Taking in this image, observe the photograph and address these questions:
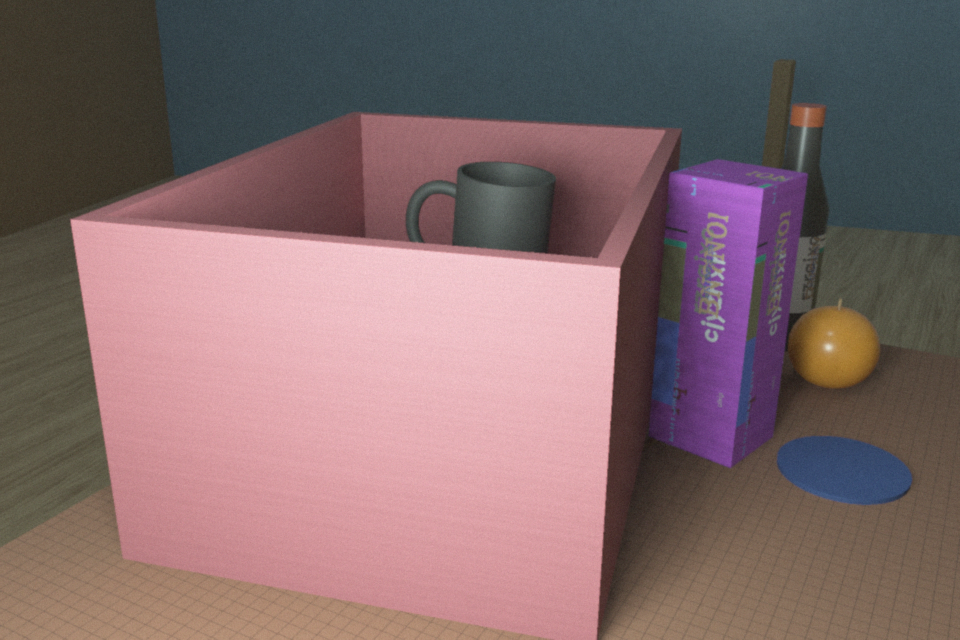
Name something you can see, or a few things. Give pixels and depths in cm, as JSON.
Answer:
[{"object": "coaster", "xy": [844, 470], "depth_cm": 69.6}]

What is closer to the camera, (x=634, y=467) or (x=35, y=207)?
(x=634, y=467)

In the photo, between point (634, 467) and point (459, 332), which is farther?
point (634, 467)

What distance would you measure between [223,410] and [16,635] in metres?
0.170

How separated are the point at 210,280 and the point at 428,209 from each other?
0.392 metres

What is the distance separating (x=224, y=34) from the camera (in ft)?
15.232

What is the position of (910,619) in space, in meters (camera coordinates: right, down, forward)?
(0.249, 0.173, 0.546)

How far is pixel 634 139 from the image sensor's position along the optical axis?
80.3 cm

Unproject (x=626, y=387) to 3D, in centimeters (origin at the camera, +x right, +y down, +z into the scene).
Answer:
(8.4, 3.9, 54.0)

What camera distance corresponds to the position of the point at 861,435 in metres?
0.756

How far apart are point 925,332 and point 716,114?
5.011 feet

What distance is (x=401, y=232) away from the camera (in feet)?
2.925

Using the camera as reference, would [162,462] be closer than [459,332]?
No

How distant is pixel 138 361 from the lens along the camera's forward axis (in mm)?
537

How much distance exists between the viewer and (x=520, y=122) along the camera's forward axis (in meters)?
0.826

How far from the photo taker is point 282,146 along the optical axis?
72.0 cm

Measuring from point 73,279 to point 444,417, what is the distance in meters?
3.245

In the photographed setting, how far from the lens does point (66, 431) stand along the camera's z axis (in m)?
2.317
